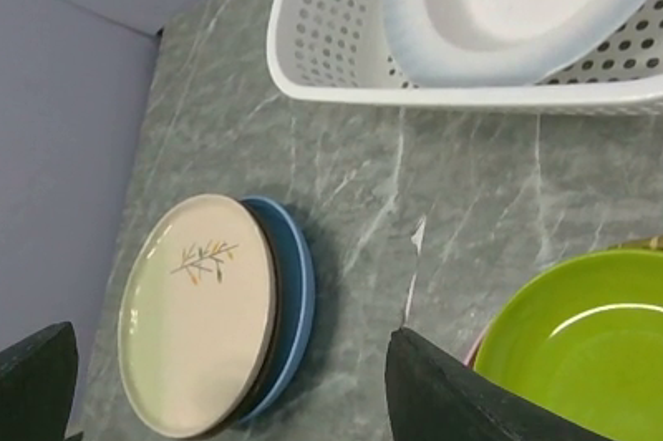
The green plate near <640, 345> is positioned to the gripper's right.
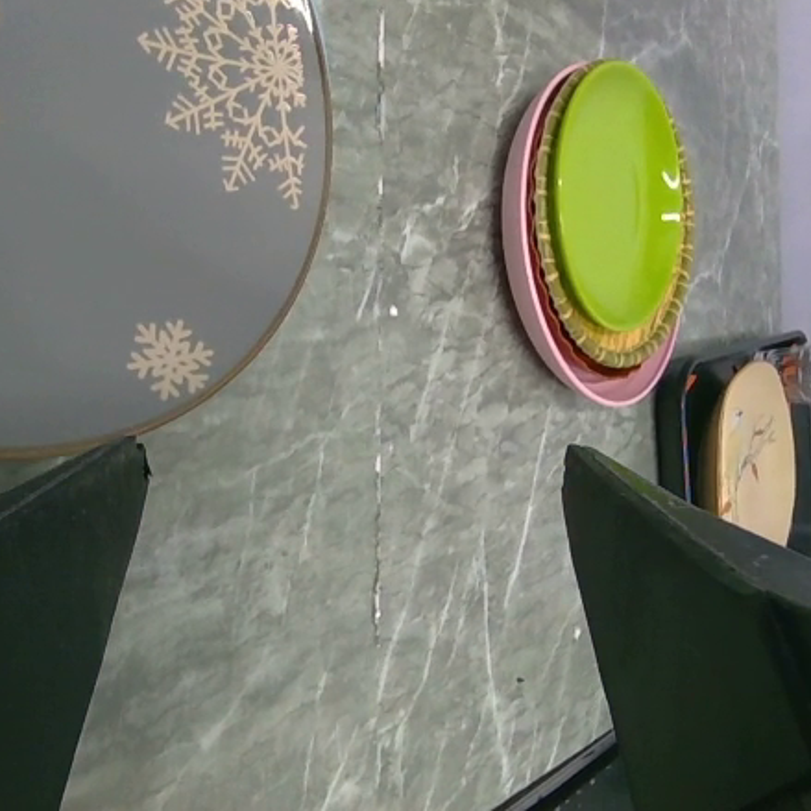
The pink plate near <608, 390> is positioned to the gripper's right.
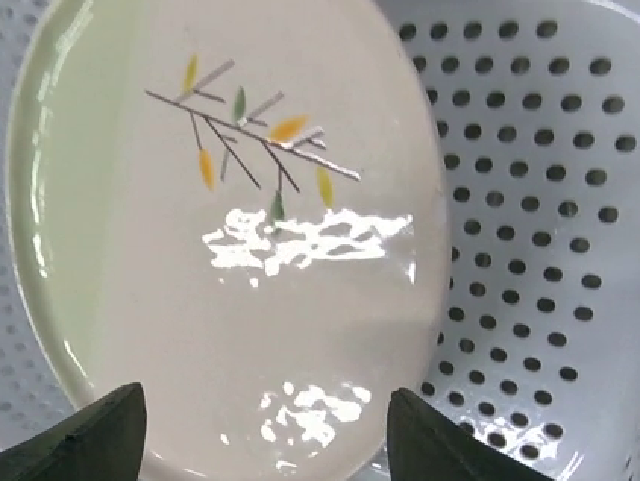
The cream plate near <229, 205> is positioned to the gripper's left.
